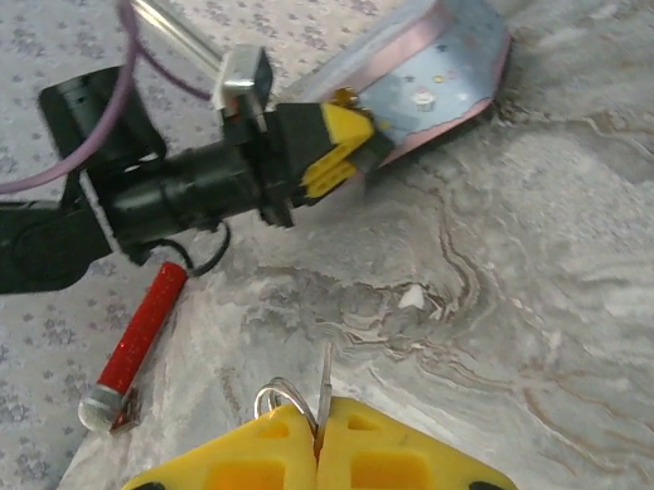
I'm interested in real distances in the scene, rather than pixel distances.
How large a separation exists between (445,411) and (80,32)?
31.52 inches

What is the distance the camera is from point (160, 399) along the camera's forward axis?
0.539 m

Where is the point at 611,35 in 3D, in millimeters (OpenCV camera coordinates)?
(183, -135, 319)

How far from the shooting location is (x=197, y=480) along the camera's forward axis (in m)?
0.065

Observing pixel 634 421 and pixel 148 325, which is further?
pixel 148 325

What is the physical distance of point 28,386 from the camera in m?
0.671

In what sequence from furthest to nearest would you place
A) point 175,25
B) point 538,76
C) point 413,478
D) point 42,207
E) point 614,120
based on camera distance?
point 175,25 → point 538,76 → point 42,207 → point 614,120 → point 413,478

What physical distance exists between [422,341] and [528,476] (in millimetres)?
100

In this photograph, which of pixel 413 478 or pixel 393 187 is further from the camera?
pixel 393 187

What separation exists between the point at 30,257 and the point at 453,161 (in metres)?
0.306

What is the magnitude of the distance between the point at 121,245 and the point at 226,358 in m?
0.169

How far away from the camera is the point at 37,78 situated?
2.361ft

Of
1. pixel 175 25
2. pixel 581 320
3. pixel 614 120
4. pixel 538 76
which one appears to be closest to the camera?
pixel 581 320

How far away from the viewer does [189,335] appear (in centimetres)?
57.7

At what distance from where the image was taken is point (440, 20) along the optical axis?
315 mm

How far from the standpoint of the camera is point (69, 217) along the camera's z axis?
1.077ft

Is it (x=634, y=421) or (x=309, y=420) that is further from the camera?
(x=634, y=421)

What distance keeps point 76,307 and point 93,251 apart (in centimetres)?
44.5

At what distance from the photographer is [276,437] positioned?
78mm

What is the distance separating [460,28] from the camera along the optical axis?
1.073ft

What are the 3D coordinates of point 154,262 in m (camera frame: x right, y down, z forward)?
(-0.282, 0.029, 0.794)

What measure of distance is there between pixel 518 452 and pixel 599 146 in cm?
17.3

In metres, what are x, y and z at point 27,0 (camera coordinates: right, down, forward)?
(-0.453, -0.370, 0.722)
